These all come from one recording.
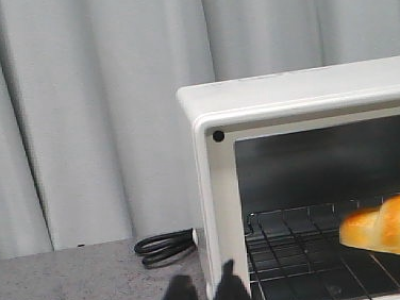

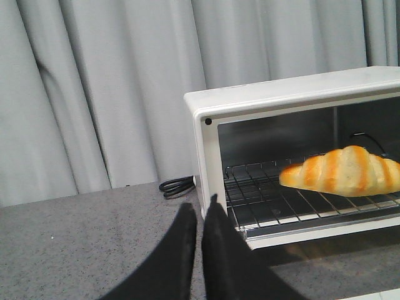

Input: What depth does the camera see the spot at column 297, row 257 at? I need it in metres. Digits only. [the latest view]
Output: 0.388
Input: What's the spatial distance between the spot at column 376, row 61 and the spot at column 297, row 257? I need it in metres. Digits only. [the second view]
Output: 0.545
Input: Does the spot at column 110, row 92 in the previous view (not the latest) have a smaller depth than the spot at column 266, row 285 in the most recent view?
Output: No
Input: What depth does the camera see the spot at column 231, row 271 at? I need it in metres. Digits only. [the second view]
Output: 0.070
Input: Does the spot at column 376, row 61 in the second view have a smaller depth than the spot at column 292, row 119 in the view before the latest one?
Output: No
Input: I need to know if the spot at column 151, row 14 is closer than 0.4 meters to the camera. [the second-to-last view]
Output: No
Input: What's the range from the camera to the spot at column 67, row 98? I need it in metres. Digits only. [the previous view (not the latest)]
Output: 0.643
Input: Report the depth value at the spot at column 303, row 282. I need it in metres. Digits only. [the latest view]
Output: 0.347
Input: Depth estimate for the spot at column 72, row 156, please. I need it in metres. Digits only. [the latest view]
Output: 0.665
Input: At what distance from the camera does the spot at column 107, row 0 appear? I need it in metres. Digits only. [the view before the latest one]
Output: 0.648
